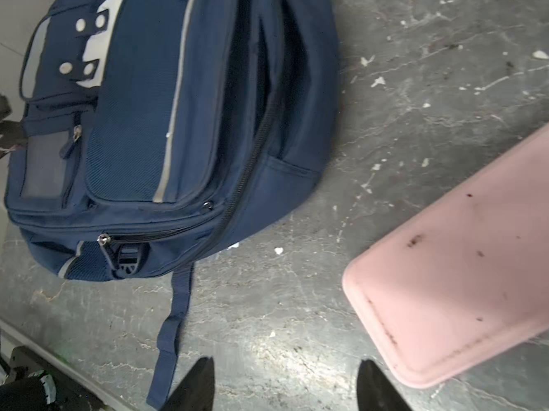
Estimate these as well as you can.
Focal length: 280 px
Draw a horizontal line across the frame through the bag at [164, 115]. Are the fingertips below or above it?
In the frame, the fingertips are below the bag at [164, 115].
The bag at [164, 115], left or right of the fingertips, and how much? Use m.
Looks like 0.109 m to the left.
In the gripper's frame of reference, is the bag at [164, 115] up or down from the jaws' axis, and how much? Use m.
A correction of 0.048 m up.
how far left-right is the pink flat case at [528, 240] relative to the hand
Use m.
Roughly 0.147 m to the right for the pink flat case at [528, 240].
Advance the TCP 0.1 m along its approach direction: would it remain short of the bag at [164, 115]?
Yes.
